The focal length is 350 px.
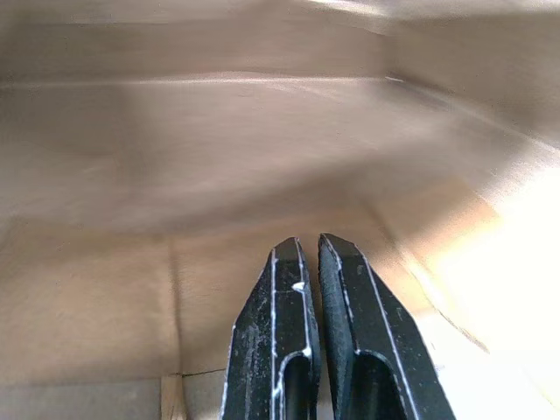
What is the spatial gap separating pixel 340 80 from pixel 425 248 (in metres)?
0.081

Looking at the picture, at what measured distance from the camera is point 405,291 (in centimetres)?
10.9

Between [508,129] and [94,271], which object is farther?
[508,129]

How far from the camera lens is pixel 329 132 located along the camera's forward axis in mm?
138

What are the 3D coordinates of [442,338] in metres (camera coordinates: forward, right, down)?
(0.100, 0.049, 0.037)

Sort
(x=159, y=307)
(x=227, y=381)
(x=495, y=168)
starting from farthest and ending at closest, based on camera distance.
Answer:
(x=495, y=168)
(x=159, y=307)
(x=227, y=381)

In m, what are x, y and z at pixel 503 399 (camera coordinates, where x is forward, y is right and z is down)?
(0.089, 0.060, 0.050)

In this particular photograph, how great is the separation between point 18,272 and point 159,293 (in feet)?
0.126

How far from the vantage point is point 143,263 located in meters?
0.102

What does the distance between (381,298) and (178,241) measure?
6.5cm

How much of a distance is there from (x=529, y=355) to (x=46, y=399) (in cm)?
12.6

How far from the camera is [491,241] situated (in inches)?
4.69

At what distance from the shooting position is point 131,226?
0.355 feet

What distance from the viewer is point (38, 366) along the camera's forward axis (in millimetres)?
82

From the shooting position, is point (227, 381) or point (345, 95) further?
point (345, 95)

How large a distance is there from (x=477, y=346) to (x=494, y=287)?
0.86 inches

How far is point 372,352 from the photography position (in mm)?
60

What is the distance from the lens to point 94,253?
102 millimetres

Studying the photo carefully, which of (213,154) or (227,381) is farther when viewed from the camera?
(213,154)

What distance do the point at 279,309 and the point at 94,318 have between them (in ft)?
0.179

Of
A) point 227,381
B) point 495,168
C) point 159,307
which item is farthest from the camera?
point 495,168

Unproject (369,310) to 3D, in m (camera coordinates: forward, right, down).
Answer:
(0.068, 0.019, 0.020)

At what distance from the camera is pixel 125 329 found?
90mm
